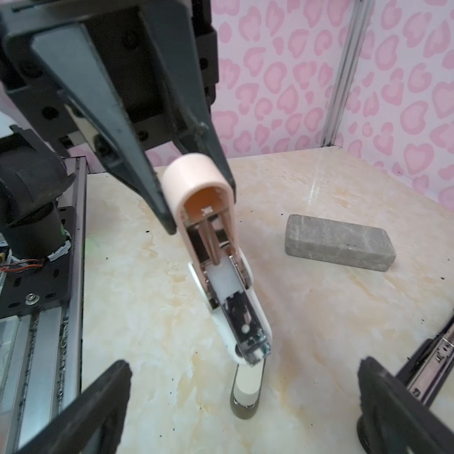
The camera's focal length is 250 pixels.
How far to the side of the end effector does the grey speckled block at <340, 241> lie?
[A] left: 15.1 centimetres
[B] right: 15.1 centimetres
B
How far forward until the jaws are level with the grey speckled block at <340, 241>?
[A] 6.5 centimetres
[B] 27.2 centimetres
[C] 13.3 centimetres
B
